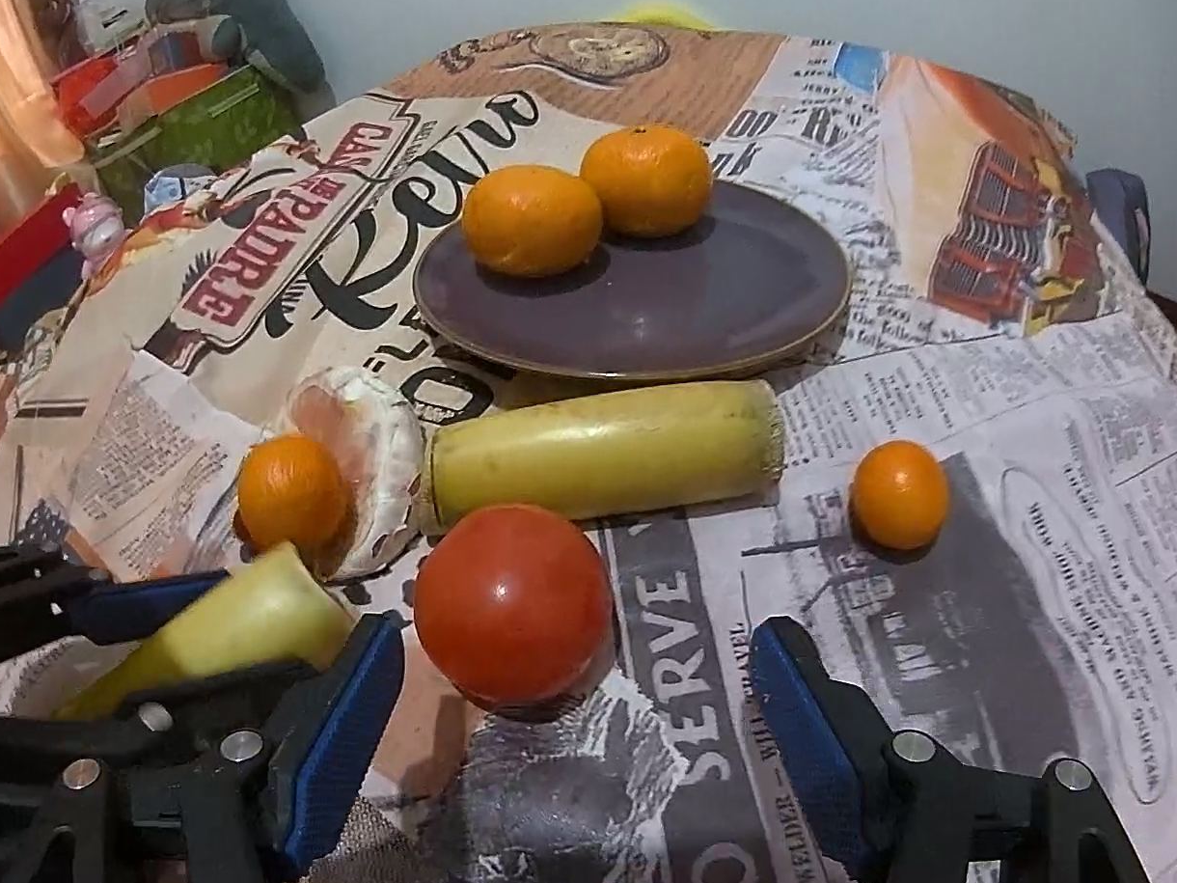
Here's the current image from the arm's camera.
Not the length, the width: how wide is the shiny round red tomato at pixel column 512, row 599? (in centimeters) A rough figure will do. Best guess: 5 cm.
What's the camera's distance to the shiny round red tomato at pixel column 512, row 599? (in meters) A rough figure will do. The depth is 0.13 m.
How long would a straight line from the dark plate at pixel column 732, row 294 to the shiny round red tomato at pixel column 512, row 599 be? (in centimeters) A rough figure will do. Approximately 18 cm.
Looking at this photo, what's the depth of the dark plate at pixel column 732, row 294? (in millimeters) I'd say 247 mm.
